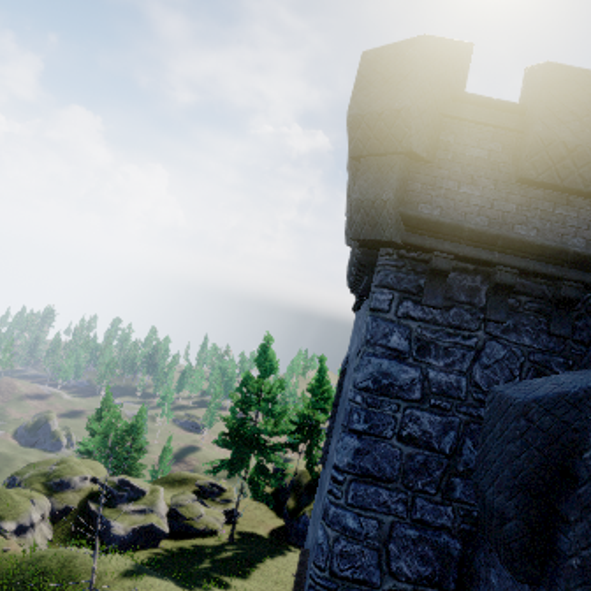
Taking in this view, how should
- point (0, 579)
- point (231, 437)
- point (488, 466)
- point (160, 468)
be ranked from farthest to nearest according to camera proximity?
1. point (160, 468)
2. point (231, 437)
3. point (0, 579)
4. point (488, 466)

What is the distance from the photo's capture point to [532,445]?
599 cm

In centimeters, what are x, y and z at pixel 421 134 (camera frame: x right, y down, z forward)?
(192, -245, 814)

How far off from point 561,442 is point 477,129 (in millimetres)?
4808

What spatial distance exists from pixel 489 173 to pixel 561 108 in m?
1.38

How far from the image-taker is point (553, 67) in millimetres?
7818

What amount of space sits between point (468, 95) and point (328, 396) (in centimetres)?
3710

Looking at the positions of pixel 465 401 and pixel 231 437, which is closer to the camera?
pixel 465 401

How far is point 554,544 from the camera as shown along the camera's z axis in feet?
18.9

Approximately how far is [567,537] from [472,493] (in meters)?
3.12

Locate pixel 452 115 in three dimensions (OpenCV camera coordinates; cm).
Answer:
(247, -283, 835)

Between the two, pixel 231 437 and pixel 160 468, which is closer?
pixel 231 437

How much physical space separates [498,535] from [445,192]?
4.68 m

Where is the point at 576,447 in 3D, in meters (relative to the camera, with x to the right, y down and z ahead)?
(3.00, 1.58, 5.95)

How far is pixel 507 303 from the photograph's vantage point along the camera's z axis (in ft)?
28.1

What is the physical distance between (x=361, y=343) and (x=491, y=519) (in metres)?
3.37

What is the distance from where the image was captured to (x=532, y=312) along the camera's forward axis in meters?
8.63

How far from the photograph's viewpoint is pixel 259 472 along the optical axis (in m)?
35.6

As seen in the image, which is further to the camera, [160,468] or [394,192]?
[160,468]

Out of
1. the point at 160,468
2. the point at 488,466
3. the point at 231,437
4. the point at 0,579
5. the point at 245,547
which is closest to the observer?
the point at 488,466

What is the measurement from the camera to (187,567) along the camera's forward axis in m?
30.4

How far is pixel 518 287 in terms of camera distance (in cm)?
867

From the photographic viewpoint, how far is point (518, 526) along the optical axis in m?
5.95
